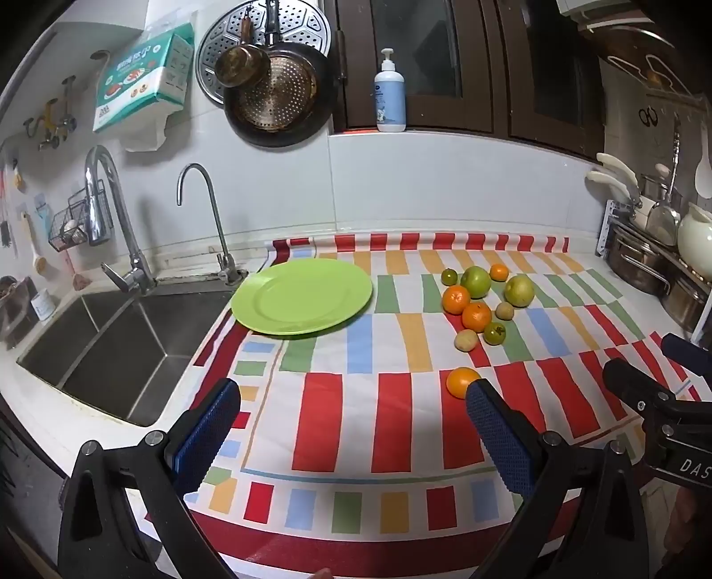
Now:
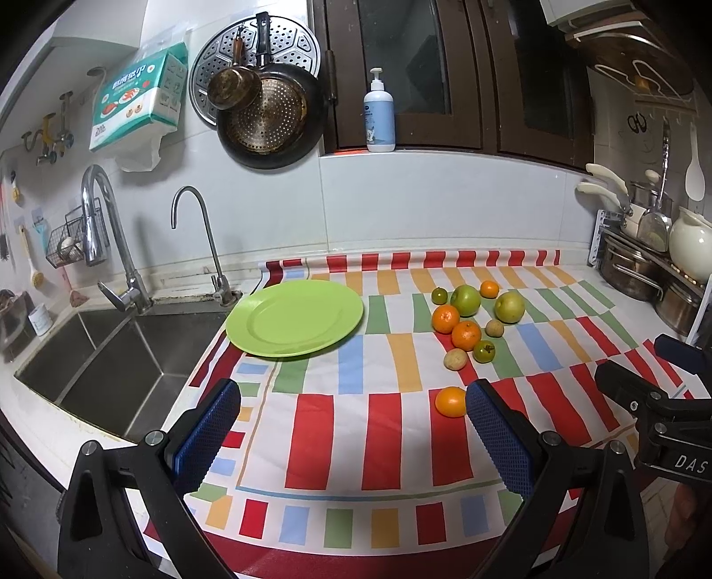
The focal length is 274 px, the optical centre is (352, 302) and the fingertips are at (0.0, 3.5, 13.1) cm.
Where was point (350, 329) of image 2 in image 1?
[359, 308]
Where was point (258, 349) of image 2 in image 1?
[265, 327]
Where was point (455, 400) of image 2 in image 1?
[466, 380]
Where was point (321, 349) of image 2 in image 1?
[328, 327]
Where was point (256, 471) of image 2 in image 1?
[261, 453]
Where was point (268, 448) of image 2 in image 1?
[274, 429]
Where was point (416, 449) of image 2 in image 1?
[427, 430]
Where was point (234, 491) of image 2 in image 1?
[239, 474]
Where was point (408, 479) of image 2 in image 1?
[418, 462]
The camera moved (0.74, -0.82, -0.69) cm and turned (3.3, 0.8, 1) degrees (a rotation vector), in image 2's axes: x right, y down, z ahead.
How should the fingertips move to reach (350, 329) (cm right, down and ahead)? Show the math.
Same point in image 1: (359, 308)
Lens distortion: small
Corrected for the turn = (359, 308) rotated by (-3.3, -0.8, -1) degrees = (355, 324)
Parallax in x = 355 - 350 = 5 px, too small to triangulate
Depth ≈ 37.4 cm
Right of the camera = (x - centre x) * depth / focal length = (350 - 352) * 37.4 / 274 = -0.3 cm
Down from the camera = (y - centre y) * depth / focal length = (329 - 302) * 37.4 / 274 = 3.7 cm
From the fingertips = (right, down, depth) - fingertips = (-0.3, 3.7, 37.4) - (0.0, 3.5, 13.1) = (-0.3, 0.2, 24.3) cm
Would closing now pinch that exact spot? no
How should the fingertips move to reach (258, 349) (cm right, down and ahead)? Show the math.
Same point in image 1: (265, 327)
Lens distortion: small
Corrected for the turn = (265, 327) rotated by (-3.3, -0.8, -1) degrees = (261, 345)
Parallax in y = 345 - 349 = -4 px, too small to triangulate
Depth ≈ 34.8 cm
Right of the camera ≈ -12.6 cm
Down from the camera ≈ 6.2 cm
From the fingertips = (right, down, depth) - fingertips = (-12.6, 6.2, 34.8) - (0.0, 3.5, 13.1) = (-12.6, 2.7, 21.7) cm
Would closing now pinch that exact spot? no
